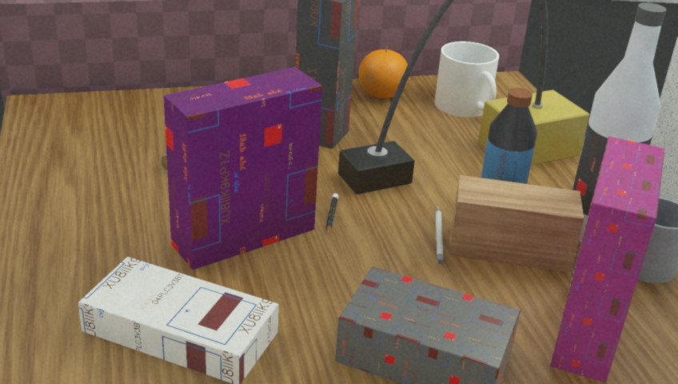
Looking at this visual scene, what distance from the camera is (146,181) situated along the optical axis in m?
1.150

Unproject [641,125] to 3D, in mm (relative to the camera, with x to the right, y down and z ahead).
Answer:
(351, -77, 993)

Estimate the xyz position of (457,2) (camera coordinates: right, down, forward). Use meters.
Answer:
(0.204, -0.326, 1.470)

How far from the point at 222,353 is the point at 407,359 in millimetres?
179

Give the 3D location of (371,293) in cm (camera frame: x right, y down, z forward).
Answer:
(3.3, 10.4, 88.1)

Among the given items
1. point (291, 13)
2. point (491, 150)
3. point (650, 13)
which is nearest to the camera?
point (650, 13)

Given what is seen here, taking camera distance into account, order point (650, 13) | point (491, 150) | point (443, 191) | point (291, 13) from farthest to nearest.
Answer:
point (291, 13) > point (443, 191) > point (491, 150) > point (650, 13)

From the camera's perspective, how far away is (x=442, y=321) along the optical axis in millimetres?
850

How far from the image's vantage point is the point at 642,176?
0.830 metres

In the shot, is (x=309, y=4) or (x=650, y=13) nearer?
(x=650, y=13)

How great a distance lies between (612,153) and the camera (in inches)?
34.15

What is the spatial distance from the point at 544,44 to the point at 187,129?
557mm

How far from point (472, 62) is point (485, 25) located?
125 millimetres

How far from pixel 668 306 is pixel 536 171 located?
31.2 cm

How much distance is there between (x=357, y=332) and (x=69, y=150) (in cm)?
57.5

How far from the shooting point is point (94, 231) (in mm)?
1044

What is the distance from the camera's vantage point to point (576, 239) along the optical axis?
100.6 cm

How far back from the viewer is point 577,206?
101.2 centimetres

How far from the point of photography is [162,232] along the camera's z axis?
1051 mm

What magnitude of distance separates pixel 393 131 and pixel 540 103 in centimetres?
22.2

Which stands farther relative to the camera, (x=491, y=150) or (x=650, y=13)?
(x=491, y=150)

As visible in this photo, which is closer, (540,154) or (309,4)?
(309,4)

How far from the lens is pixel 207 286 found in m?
0.904
